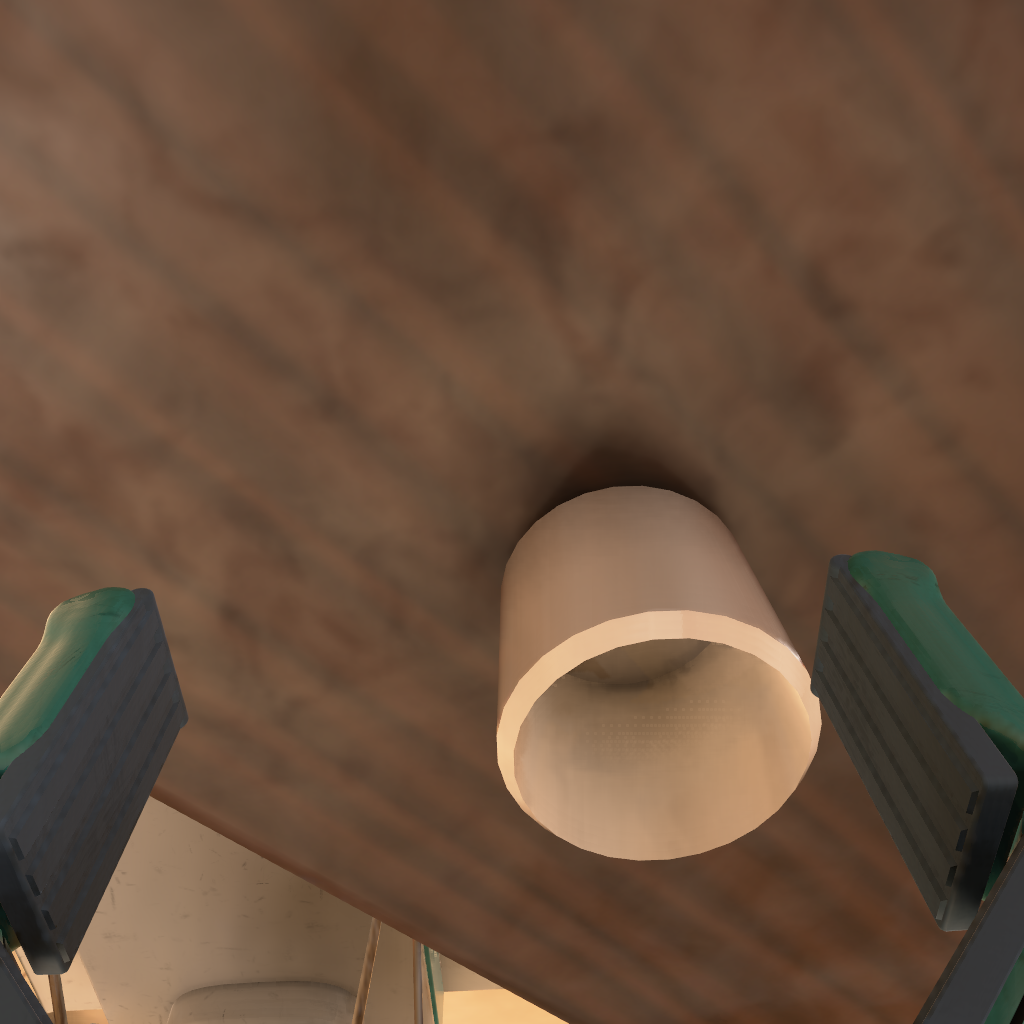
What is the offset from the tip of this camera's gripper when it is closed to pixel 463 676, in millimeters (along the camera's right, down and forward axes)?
(-14, 36, 164)

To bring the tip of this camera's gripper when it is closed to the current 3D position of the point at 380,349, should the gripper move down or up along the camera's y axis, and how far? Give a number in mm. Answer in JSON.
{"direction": "up", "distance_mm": 63}

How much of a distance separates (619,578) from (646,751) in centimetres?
7.5

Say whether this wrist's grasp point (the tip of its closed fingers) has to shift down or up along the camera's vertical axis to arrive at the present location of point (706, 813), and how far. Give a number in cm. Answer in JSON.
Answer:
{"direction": "down", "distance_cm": 6.3}

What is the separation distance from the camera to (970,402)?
25.6cm

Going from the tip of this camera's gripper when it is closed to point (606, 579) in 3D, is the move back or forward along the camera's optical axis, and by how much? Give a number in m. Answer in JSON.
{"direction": "forward", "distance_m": 0.083}

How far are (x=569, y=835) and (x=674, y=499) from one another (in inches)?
3.77

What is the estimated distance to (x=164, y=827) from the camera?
0.695 m

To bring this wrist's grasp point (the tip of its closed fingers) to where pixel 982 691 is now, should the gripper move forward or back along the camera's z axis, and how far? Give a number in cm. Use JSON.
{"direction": "back", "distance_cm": 3.4}

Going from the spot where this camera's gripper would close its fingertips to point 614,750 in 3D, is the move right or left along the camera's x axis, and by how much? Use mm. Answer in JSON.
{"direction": "right", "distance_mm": 33}

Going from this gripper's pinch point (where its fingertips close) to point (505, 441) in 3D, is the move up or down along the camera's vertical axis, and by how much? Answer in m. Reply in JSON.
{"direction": "up", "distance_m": 0.039}

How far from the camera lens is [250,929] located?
75.5 cm

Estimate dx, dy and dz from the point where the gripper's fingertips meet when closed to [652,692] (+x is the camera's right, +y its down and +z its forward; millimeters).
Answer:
(47, 39, 151)

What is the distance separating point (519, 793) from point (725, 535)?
91 mm

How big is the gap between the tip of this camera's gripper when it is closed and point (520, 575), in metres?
0.116

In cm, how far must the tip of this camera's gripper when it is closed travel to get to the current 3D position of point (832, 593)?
4.9

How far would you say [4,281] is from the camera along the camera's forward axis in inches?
9.15

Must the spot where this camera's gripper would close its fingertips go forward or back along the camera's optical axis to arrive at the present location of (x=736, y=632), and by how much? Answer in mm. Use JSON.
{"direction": "forward", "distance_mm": 68}

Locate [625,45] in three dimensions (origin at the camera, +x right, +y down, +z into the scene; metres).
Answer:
(0.026, -0.109, 0.210)

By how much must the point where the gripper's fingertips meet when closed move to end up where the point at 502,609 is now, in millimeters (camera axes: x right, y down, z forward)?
(0, 10, 124)
